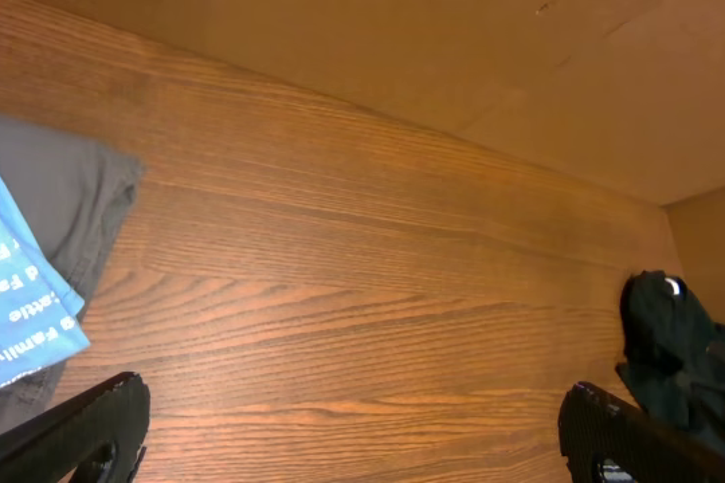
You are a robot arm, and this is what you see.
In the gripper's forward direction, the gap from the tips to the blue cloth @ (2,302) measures 15.4 centimetres.
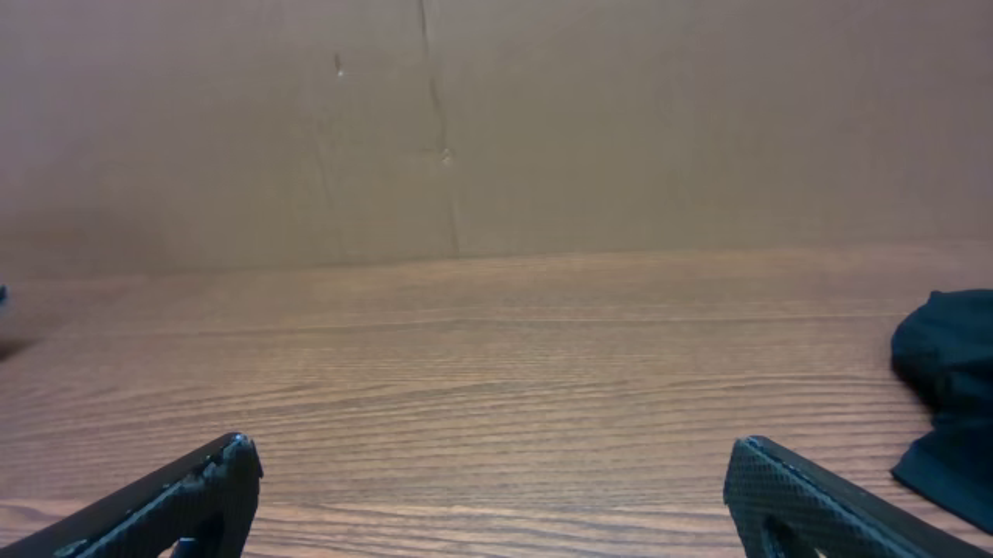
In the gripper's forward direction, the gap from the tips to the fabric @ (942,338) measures 24.0 centimetres.
